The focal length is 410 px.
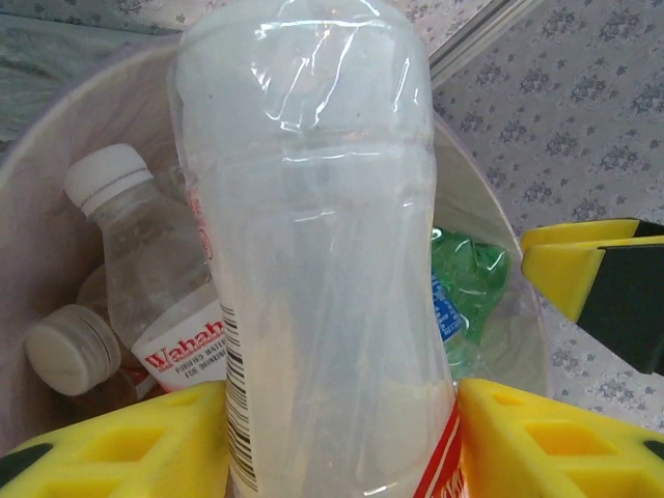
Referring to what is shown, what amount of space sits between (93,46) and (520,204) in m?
0.678

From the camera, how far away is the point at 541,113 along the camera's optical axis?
672 mm

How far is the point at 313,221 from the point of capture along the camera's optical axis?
0.068 meters

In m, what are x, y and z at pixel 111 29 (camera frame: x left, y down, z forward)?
(0.270, -0.264, 0.482)

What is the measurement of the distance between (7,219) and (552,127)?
73.2cm

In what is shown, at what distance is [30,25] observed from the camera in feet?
1.366

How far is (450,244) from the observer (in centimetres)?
22.3

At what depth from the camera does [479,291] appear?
0.729 ft

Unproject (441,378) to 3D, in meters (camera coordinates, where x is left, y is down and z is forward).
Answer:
(-0.021, 0.026, 0.081)

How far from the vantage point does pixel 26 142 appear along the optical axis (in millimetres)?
120

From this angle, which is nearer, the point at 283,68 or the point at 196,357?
the point at 283,68

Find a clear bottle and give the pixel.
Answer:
(311,228)

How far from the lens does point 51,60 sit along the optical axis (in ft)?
1.366

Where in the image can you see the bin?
(36, 228)

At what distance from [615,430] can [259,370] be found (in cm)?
5.9

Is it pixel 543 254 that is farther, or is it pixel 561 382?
pixel 561 382

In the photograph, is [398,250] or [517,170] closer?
[398,250]

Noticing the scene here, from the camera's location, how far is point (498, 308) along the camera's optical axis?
249 mm

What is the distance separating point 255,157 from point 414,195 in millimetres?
30
